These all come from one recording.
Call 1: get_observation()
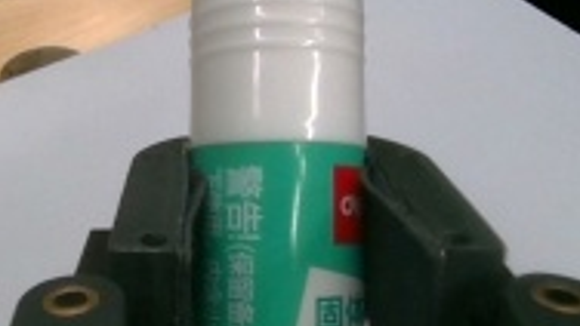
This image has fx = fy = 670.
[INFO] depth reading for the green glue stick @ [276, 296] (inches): 3.0
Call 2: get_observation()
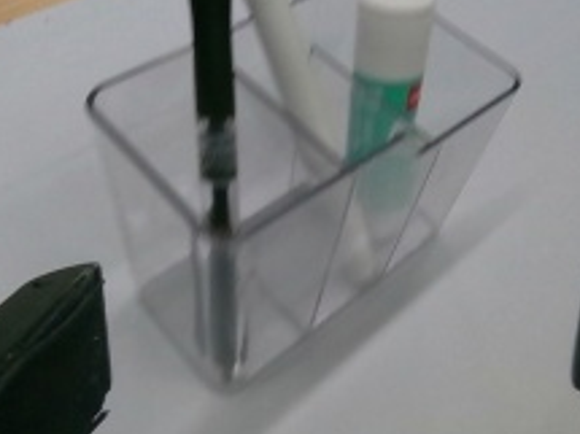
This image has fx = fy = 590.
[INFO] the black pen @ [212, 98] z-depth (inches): 6.6
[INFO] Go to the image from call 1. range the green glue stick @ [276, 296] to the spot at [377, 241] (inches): 0.6
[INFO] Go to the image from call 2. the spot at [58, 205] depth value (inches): 10.0
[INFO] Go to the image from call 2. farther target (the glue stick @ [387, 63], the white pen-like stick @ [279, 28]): glue stick
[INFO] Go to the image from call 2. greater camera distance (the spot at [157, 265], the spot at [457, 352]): spot at [457, 352]
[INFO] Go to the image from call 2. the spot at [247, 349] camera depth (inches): 7.7
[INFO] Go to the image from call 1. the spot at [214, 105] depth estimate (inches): 3.2
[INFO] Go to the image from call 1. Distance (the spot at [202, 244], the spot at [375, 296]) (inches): 0.9
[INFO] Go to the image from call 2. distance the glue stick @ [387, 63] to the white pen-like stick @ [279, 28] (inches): 2.3
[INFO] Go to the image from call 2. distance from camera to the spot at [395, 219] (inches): 8.1
